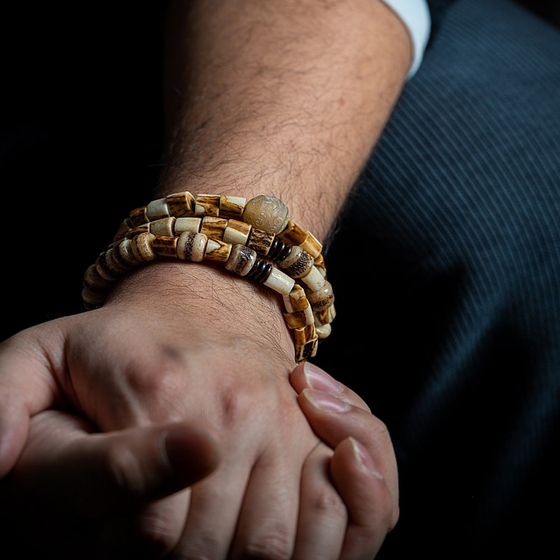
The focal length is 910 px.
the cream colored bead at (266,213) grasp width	0.014 m.
